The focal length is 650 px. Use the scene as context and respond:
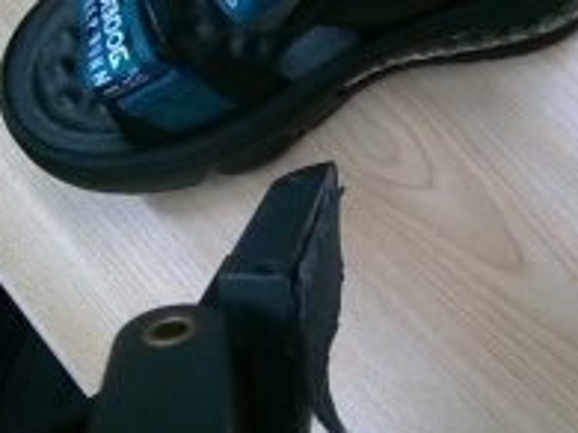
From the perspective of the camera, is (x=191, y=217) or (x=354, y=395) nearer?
(x=354, y=395)

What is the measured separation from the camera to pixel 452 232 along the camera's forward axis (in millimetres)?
189

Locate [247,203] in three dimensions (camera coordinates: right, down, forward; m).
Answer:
(-0.012, -0.005, 0.212)

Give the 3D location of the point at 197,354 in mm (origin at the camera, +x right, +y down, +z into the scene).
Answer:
(-9, 14, 69)

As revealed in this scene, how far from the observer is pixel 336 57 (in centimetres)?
18.5

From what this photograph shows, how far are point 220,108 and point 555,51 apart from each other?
104 mm

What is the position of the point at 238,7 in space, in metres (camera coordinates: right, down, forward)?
(-0.010, -0.044, 0.138)

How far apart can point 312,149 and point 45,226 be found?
0.09 meters

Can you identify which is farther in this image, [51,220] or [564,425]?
[51,220]

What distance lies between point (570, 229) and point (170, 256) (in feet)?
0.41

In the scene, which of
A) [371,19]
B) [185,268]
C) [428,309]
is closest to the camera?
[371,19]

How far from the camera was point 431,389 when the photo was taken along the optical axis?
7.20 inches

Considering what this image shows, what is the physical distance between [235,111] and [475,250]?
0.08 meters

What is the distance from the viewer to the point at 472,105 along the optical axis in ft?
0.64

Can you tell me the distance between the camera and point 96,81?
0.529ft

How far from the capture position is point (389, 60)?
189 mm

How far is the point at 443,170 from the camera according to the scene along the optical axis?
194mm

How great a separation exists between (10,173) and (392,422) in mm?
153

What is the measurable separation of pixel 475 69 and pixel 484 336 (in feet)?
0.27

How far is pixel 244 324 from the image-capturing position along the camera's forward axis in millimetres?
76

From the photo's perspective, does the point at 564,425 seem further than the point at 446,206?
No

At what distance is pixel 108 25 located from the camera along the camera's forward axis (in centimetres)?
16.3

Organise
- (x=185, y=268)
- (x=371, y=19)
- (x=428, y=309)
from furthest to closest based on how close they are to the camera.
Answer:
(x=185, y=268) > (x=428, y=309) > (x=371, y=19)
